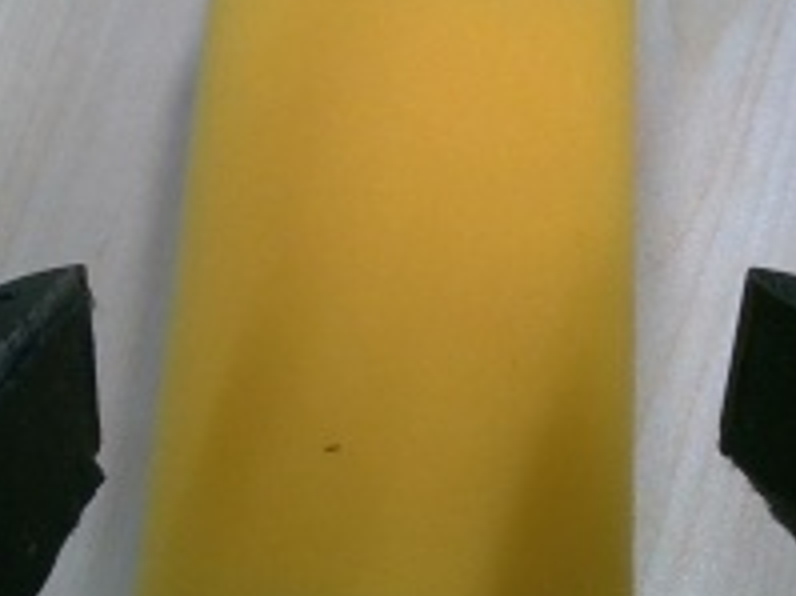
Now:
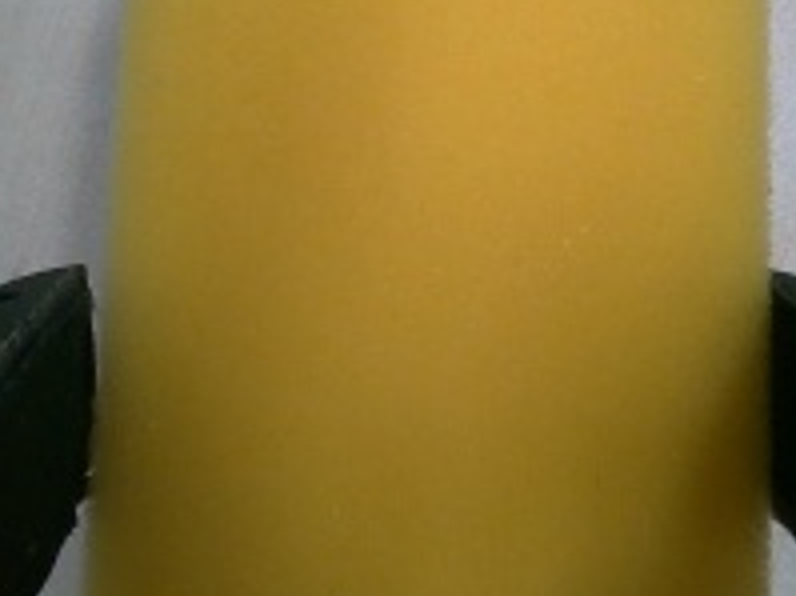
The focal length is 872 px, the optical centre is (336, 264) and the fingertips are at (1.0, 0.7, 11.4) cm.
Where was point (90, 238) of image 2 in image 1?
[160, 229]
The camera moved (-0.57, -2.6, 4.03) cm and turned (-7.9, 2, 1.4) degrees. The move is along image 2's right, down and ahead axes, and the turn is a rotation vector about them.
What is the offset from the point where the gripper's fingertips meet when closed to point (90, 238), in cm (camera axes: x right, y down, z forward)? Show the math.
Same point in image 1: (160, 229)
Lens distortion: small
With the camera's turn undone = (160, 229) rotated by (7.9, -2, -1.4) degrees = (123, 111)
Shift in y = 111 − 238 = -127 px
Pixels from centre = 111 − 264 = -153 px
Depth = (focal length × move down − pixels from centre × move ahead) ÷ shift = (872 × (-2.6) − (-153) × 4.03) ÷ (-127) = (-2267.2 − (-616.59)) ÷ (-127) = -1650.61 ÷ (-127) = 13.0 cm
Right of the camera = (x − centre x) × depth ÷ focal length = (90 − 336) × 13.0 ÷ 872 = -3.7 cm
Down from the camera = (y − centre y) × depth ÷ focal length = (238 − 264) × 13.0 ÷ 872 = -0.4 cm
Offset = (right, down, depth) − fingertips = (-3.7, -0.4, 13.0) − (1.0, 0.7, 11.4) = (-4.7, -1.1, 1.6) cm
Would the fingertips close on that exact spot? no
